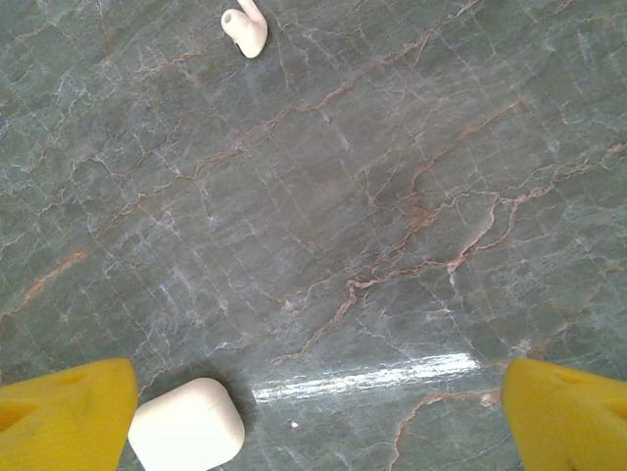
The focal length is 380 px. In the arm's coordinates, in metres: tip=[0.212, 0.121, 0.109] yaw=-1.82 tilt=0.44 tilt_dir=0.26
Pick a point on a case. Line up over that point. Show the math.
Case: pixel (186, 426)
Where the gripper would land: (363, 290)
Error right in the image ≈ -0.085 m
Error up in the image ≈ -0.068 m
Image right, in the arm's axes = (cos(yaw), sin(yaw)) = (cos(-1.82), sin(-1.82)) = (-0.247, -0.969)
Image up, in the arm's axes = (-sin(yaw), cos(yaw)) = (0.969, -0.247)
Move = error right * image right + error up * image up = -0.085 * (-0.247, -0.969) + (-0.068) * (0.969, -0.247) = (-0.045, 0.099) m
Goal = tip + move = (0.212, 0.121) + (-0.045, 0.099) = (0.167, 0.220) m
Length of the move = sqrt((-0.045)^2 + 0.099^2) = 0.109 m
Lined up before moving (within 0.02 m)? 0.109 >= 0.02, so no
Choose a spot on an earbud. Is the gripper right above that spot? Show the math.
Earbud: pixel (245, 29)
Where the gripper would land: (363, 290)
Error right in the image ≈ -0.052 m
Error up in the image ≈ 0.122 m
Image right, in the arm's axes = (cos(yaw), sin(yaw)) = (cos(-1.82), sin(-1.82)) = (-0.247, -0.969)
Image up, in the arm's axes = (-sin(yaw), cos(yaw)) = (0.969, -0.247)
Move = error right * image right + error up * image up = -0.052 * (-0.247, -0.969) + 0.122 * (0.969, -0.247) = (0.131, 0.020) m
Goal = tip + move = (0.212, 0.121) + (0.131, 0.020) = (0.343, 0.141) m
Length of the move = sqrt(0.131^2 + 0.020^2) = 0.133 m
Lined up (within 0.02 m)? 0.133 >= 0.02, so no
